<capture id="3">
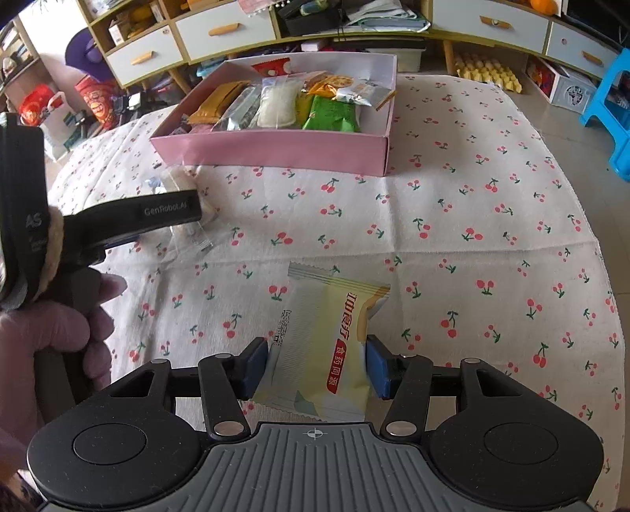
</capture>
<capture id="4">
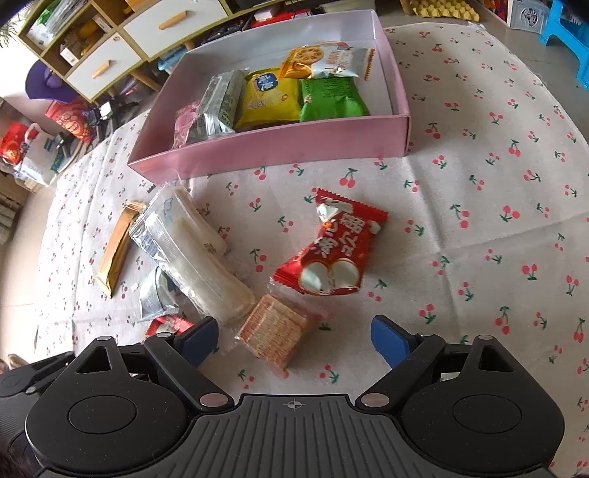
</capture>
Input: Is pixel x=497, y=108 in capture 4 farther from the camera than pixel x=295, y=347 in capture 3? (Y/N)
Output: Y.
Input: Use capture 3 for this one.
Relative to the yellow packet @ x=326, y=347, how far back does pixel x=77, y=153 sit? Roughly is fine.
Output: 277 mm.
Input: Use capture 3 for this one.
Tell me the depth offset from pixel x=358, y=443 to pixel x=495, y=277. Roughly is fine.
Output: 131 mm.
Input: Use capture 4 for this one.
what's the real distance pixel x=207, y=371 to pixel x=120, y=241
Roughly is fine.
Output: 157 mm.
